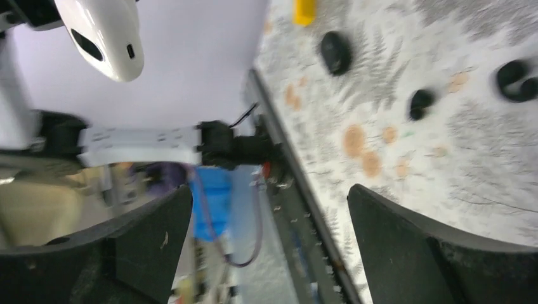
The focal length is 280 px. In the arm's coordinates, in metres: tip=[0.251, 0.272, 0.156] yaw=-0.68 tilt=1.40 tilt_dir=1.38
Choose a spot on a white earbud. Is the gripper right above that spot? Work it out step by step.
White earbud: pixel (101, 22)
Going straight down, the gripper lands at: (466, 191)
Error right in the picture: about 0.017 m (measured in the arm's xy plane; from this camera angle, the point appears left of the landing spot)
Error up in the picture: about 0.071 m
Picture right, in the arm's axes = (cos(yaw), sin(yaw)) = (cos(-0.68), sin(-0.68)) = (0.778, -0.629)
Picture up, in the arm's axes = (-sin(yaw), cos(yaw)) = (0.629, 0.778)
Move = error right * picture right + error up * picture up = 0.017 * (0.778, -0.629) + 0.071 * (0.629, 0.778) = (0.058, 0.045) m
New position = tip + move = (0.251, 0.272) + (0.058, 0.045) = (0.309, 0.317) m
Distance to move = sqrt(0.058^2 + 0.045^2) = 0.073 m
Lined up (within 0.02 m)? 0.073 >= 0.02, so no
